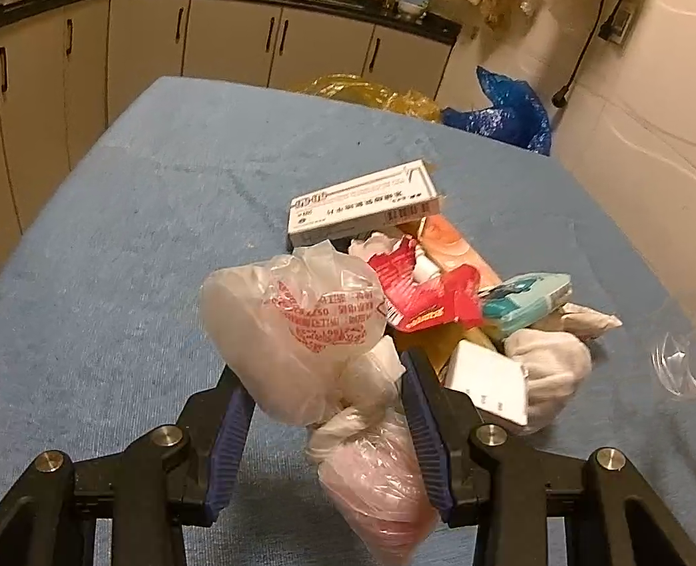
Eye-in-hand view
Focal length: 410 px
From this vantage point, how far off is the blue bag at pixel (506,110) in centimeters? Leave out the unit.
87.6

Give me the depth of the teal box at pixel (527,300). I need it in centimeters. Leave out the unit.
24.0

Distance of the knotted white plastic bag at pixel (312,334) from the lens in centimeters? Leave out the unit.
10.0

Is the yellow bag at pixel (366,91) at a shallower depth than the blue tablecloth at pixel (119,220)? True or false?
false

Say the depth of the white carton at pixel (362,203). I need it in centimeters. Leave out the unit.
29.2

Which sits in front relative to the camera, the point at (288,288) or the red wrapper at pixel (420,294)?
point at (288,288)

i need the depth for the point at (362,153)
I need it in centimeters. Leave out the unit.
45.8

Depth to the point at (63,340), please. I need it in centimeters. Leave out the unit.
18.7

